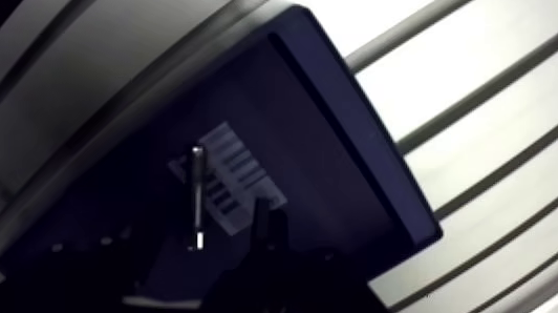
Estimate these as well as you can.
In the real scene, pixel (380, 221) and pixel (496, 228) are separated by 3.3 inches, point to point.
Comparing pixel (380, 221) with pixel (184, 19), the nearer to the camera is pixel (184, 19).
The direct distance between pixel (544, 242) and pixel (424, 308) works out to 3.8 inches.
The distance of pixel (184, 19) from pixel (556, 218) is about 10.0 inches.
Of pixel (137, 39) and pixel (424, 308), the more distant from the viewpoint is pixel (424, 308).
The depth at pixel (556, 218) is 8.7 inches.
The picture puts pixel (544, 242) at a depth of 9.0 inches.
